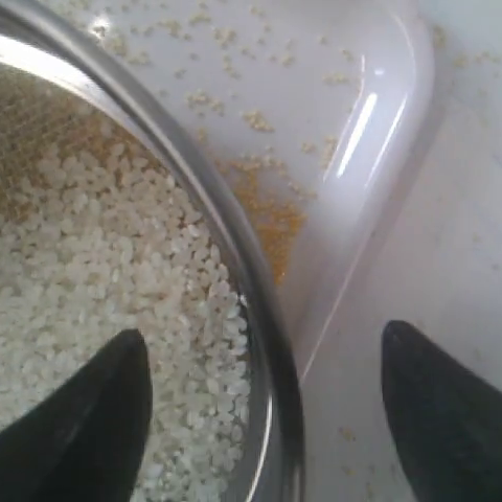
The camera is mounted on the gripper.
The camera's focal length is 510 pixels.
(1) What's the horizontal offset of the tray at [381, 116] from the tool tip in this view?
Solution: Roughly 1.4 in right for the tray at [381, 116].
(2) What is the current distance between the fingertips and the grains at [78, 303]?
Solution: About 2.4 in.
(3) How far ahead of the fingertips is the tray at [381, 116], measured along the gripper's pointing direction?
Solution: Estimated 1.8 in.
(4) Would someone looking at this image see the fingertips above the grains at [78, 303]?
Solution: No.
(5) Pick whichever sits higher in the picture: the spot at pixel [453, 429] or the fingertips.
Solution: In the picture, the fingertips appear higher than the spot at pixel [453, 429].
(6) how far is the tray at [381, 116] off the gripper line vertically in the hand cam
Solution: Just 2.1 in up.
